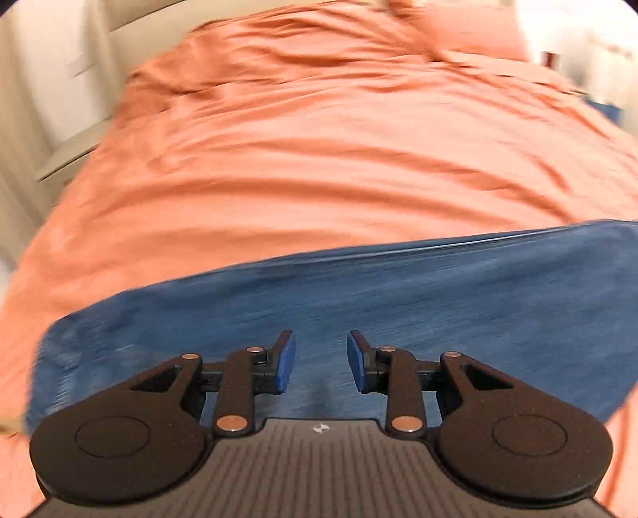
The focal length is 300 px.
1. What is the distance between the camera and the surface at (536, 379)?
The surface at (536, 379) sits about 191 mm away.
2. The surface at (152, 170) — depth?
The depth is 444 mm.
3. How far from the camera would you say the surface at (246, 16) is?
790 mm, roughly.
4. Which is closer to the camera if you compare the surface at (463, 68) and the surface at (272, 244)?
The surface at (272, 244) is the nearer one.
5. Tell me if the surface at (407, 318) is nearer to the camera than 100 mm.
Nope.
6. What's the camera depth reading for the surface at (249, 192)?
377 mm.
